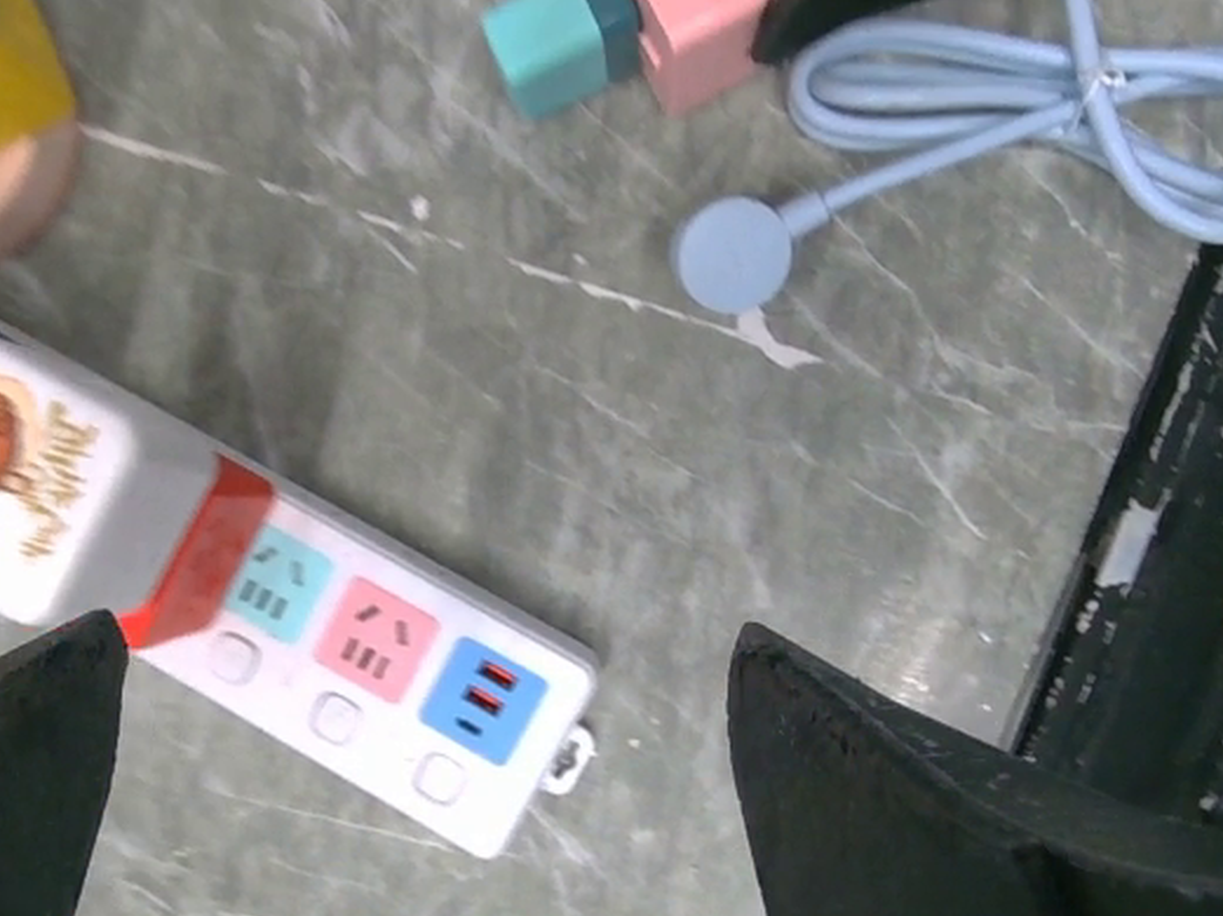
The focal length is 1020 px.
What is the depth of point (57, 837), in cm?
12.3
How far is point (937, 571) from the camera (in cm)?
34.9
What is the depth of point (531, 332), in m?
0.366
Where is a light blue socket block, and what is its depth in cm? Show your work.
Pixel: (541, 31)
Opposite edges: (499, 66), (598, 22)
Size in the image = √((598 − 499)² + (66 − 22)²) = 108 px
Real size ≈ 3.3 cm
Distance = focal length × real size / size in the image = 1020 × 3.3 / 108 = 31.2 cm
